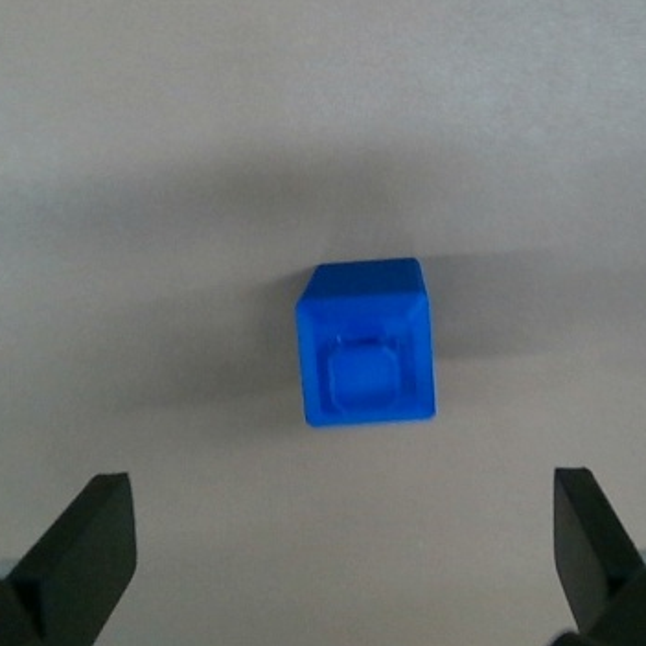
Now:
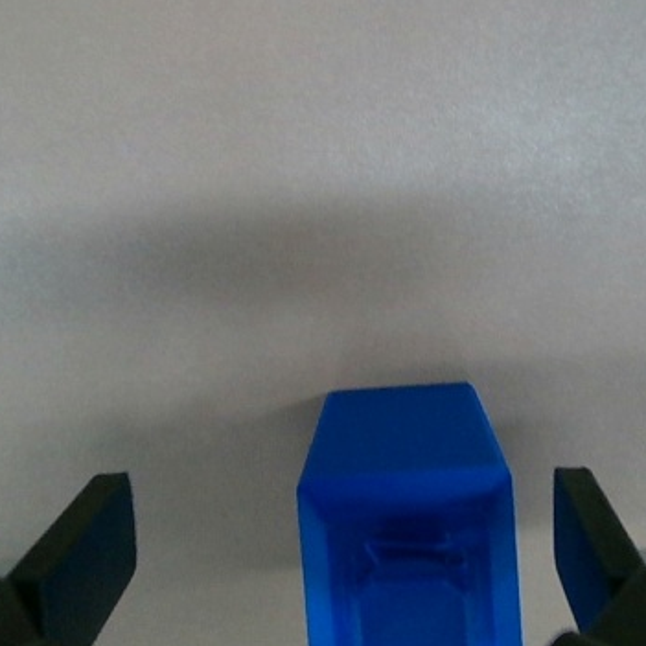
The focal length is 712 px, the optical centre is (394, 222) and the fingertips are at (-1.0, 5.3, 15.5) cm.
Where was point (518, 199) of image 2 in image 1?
[449, 128]
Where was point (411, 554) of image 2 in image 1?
[365, 342]
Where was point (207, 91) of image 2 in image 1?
[226, 50]
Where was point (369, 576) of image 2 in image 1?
[338, 348]
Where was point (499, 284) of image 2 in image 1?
[436, 188]
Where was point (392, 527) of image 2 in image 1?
[354, 328]
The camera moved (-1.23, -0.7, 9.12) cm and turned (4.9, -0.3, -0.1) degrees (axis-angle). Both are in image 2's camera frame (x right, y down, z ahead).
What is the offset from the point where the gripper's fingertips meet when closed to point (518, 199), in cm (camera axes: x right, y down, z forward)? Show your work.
Match in image 1: (449, 128)
Lens distortion: small
Without the rotation = (449, 128) rotated by (-4.9, 0.3, 0.1) degrees = (452, 189)
Shift in x = 452 - 518 = -66 px
Pixels from centre = 452 - 394 = 58 px
Depth = (focal length * move right - pixels from centre * move ahead) / shift = (712 * (-1.23) - 58 * 9.12) / (-66) = (-875.76 - 528.96) / (-66) = -1404.72 / (-66) = 21.3 cm
Right of the camera = (x - centre x) * depth / focal length = (518 - 394) * 21.3 / 712 = 3.7 cm
Down from the camera = (y - centre y) * depth / focal length = (199 - 222) * 21.3 / 712 = -0.7 cm
Offset = (right, down, depth) - fingertips = (3.7, -0.7, 21.3) - (-1.0, 5.3, 15.5) = (4.7, -6.0, 5.8) cm
Between the fingers? no
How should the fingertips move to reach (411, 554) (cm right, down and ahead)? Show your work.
Match in image 1: (365, 342)
Lens distortion: small
Without the rotation = (365, 342) rotated by (-4.9, 0.3, 0.1) degrees = (368, 406)
Shift in y = 406 - 554 = -148 px
Pixels from centre = 406 - 222 = 184 px
Depth = (focal length * move down - pixels from centre * move ahead) / shift = (712 * (-0.7) - 184 * 9.12) / (-148) = (-498.4 - 1678.08) / (-148) = -2176.48 / (-148) = 14.7 cm
Right of the camera = (x - centre x) * depth / focal length = (411 - 394) * 14.7 / 712 = 0.4 cm
Down from the camera = (y - centre y) * depth / focal length = (554 - 222) * 14.7 / 712 = 6.9 cm
Offset = (right, down, depth) - fingertips = (0.4, 6.9, 14.7) - (-1.0, 5.3, 15.5) = (1.4, 1.6, -0.8) cm
Between the fingers? maybe
